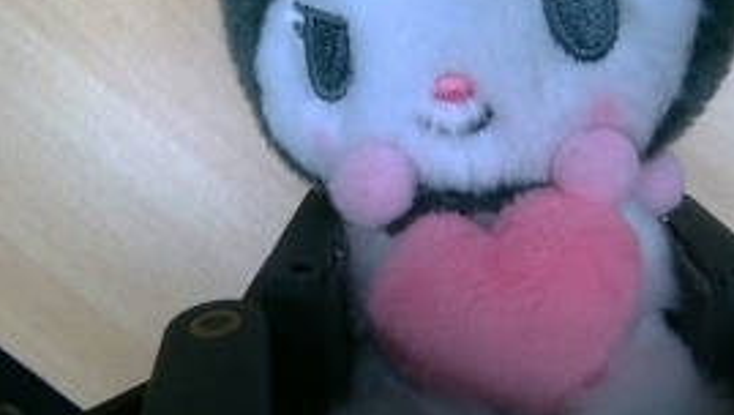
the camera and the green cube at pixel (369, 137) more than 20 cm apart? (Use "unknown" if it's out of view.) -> unknown
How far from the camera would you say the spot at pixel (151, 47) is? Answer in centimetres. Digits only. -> 19.4
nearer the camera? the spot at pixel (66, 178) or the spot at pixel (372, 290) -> spot at pixel (372, 290)
